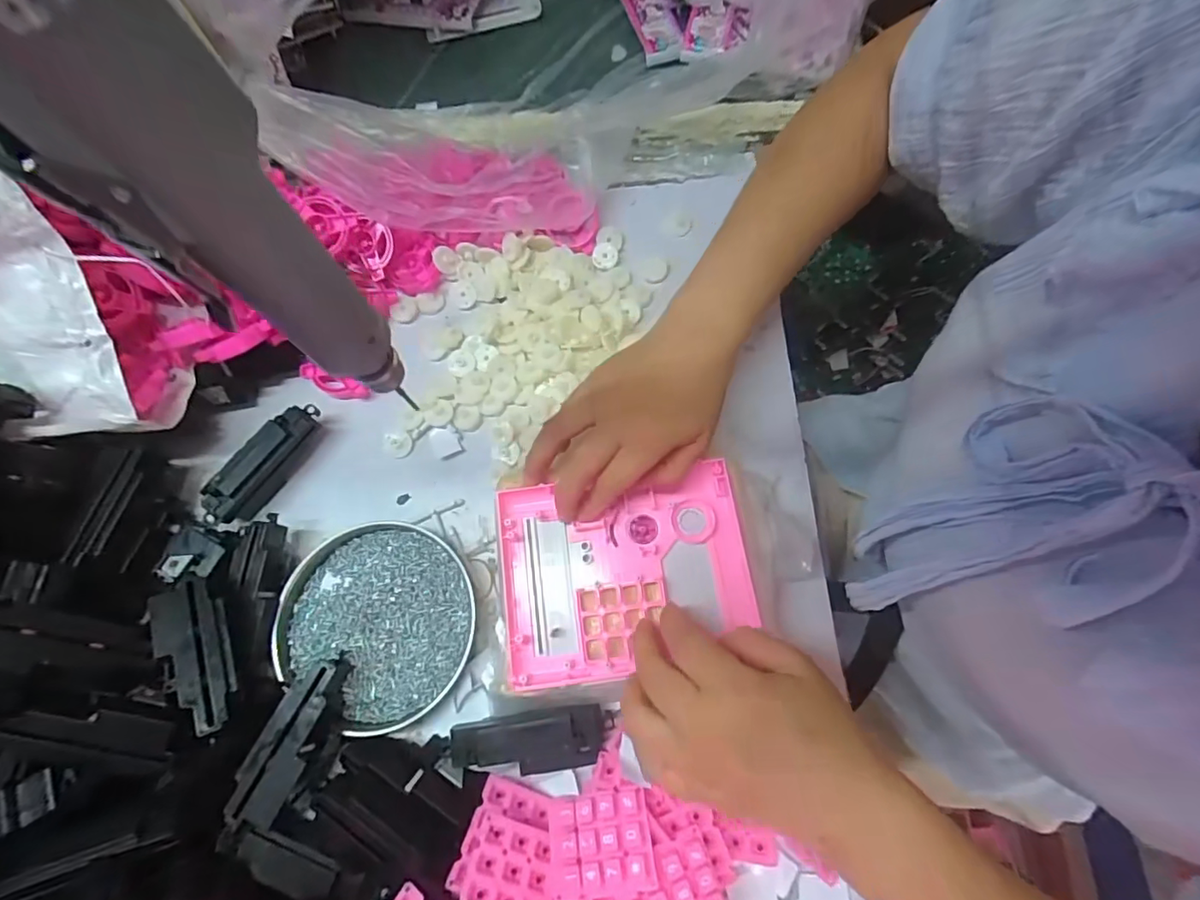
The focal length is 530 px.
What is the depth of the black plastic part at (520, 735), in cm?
33.7
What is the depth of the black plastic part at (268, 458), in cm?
40.2
